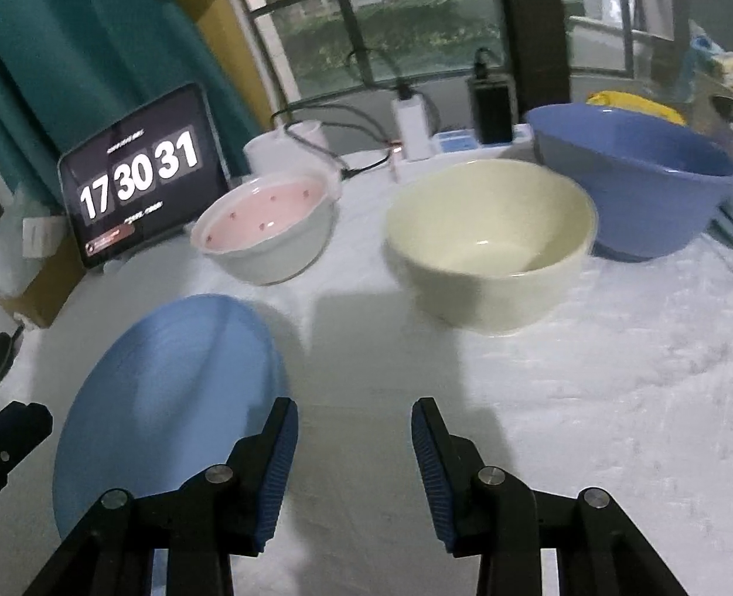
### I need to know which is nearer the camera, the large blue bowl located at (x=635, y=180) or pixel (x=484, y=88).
The large blue bowl located at (x=635, y=180), by the look of it.

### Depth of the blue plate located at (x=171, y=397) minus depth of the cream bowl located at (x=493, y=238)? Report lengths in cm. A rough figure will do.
-4 centimeters.

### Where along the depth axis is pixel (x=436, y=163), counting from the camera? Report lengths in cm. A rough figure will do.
33 centimeters or so.

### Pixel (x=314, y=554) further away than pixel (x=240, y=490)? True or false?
true

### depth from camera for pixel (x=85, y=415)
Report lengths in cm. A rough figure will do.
About 19 centimeters.

